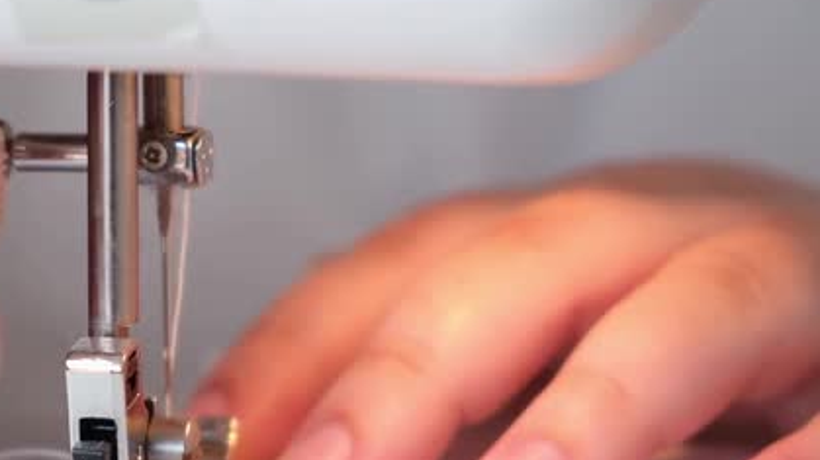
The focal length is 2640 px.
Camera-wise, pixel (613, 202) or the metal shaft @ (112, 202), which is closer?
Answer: The metal shaft @ (112, 202).
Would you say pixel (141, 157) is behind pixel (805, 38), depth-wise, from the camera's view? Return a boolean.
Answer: False
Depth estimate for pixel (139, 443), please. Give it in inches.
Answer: 14.9 inches.
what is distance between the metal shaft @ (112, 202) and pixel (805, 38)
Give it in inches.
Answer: 8.8 inches.
